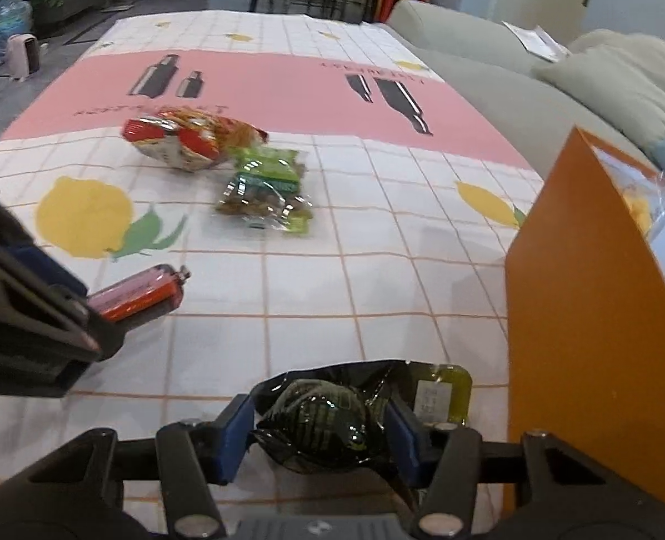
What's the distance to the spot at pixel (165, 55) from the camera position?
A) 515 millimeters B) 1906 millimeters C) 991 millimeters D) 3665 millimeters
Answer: A) 515 millimeters
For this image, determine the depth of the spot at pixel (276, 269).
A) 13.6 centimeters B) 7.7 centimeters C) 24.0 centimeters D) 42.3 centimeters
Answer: C) 24.0 centimeters
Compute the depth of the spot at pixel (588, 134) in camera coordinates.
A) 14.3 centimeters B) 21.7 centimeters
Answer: B) 21.7 centimeters
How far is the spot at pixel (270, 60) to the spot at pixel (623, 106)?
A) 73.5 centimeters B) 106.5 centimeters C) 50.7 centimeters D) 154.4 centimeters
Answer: A) 73.5 centimeters
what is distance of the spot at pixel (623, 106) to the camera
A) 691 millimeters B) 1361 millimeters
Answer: A) 691 millimeters
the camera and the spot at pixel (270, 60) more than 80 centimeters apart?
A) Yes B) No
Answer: B) No
